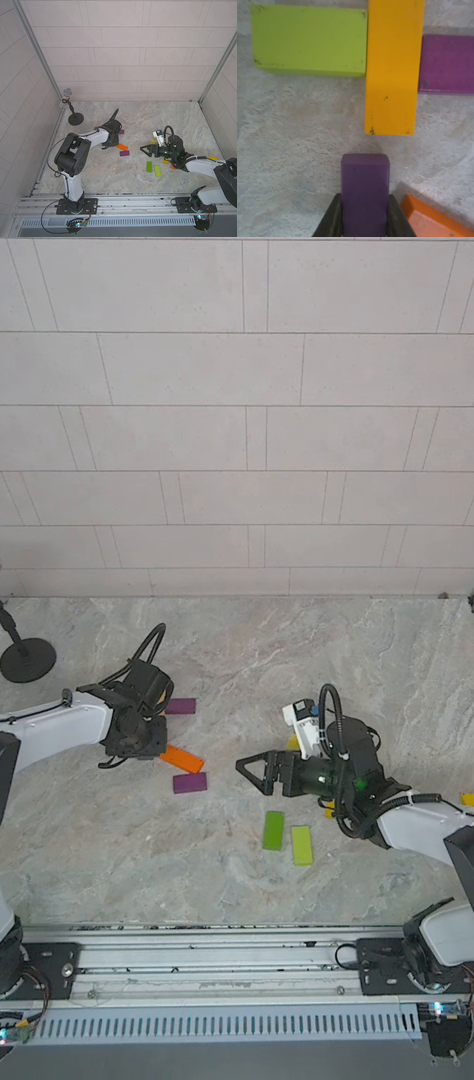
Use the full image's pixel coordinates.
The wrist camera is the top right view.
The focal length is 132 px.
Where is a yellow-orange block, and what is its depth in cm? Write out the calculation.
Location: (391, 67)
Edges: (367, 66), (419, 68)
Span in the image = sqrt((419 - 367)**2 + (68 - 66)**2) = 52 px
Real span ~ 2.8 cm
Distance = focal length * real span / span in the image = 132 * 2.8 / 52 = 7.1 cm
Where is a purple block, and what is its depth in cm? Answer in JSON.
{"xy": [365, 179], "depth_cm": 7.7}
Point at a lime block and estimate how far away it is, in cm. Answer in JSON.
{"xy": [310, 39], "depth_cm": 6.9}
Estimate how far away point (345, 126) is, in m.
0.089
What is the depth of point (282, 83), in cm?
8.5
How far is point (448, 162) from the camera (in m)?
0.093
